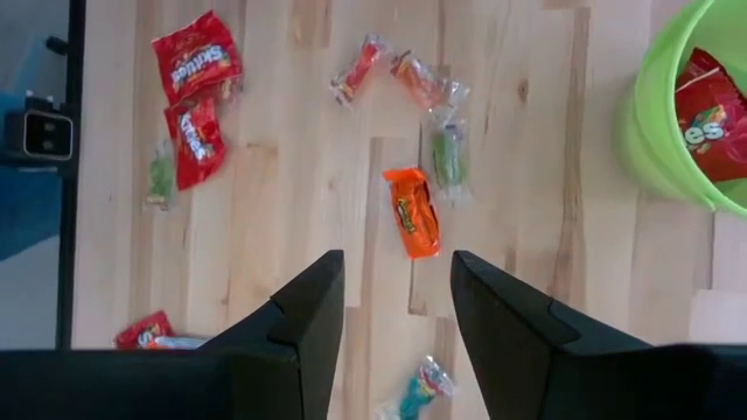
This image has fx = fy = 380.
Query: If this shot were printed on clear film and looked at from the front, would the red candy packet at <193, 121> appear on the left or right of the green cup?
Result: left
Query: From the camera's viewpoint, should the red candy packet at <193, 121> be moved left or right to close the sideways gap to the green cup?
Result: right
Query: If this photo were flipped upside down, would the red candy packet at <193, 121> appear above the green cup?
Result: yes
Query: If the two were slid sideways, each keeping its distance from the camera, until they overlapped in the picture, which of the red candy packet at <193, 121> or the green cup would be on top?
Result: the green cup
Query: Pushing a blind up over this picture from the bottom, which disappears first: the green cup or the red candy packet at <193, 121>?
Result: the red candy packet
